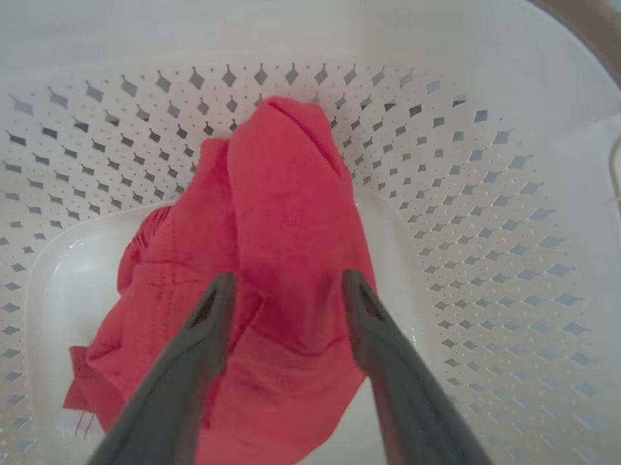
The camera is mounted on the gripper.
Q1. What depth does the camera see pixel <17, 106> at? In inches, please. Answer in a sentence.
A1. From the viewpoint of this photo, pixel <17, 106> is 6.5 inches away.

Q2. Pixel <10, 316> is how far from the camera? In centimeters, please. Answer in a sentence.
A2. From the lens, pixel <10, 316> is about 21.1 centimeters away.

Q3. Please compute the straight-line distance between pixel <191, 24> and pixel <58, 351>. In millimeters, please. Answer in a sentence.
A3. The straight-line distance between pixel <191, 24> and pixel <58, 351> is 235 millimeters.

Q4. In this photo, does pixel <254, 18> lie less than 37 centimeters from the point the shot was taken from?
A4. Yes

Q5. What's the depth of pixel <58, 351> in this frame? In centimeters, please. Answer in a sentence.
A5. Measured from the camera, pixel <58, 351> is 21.5 centimeters away.

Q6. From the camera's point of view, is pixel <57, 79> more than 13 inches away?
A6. No

